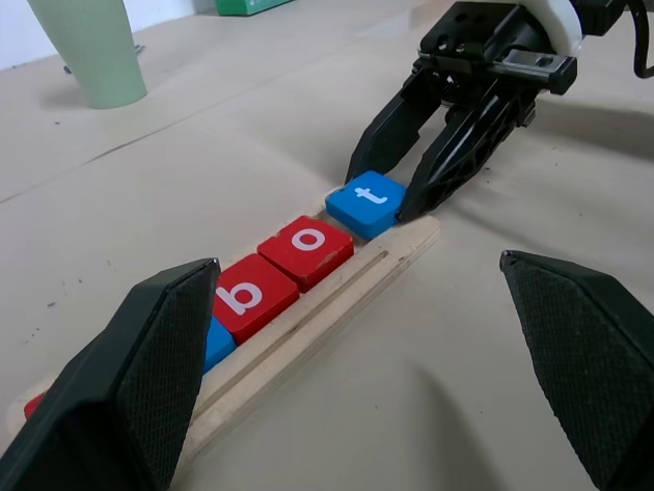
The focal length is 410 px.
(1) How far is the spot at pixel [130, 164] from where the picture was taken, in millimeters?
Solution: 268
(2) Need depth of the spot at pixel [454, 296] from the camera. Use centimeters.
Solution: 15.8
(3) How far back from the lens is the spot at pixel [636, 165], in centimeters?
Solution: 21.0
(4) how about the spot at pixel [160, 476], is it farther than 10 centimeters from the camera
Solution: No.
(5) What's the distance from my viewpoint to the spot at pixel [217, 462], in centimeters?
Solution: 11.8
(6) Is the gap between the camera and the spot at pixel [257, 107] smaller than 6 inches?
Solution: No.
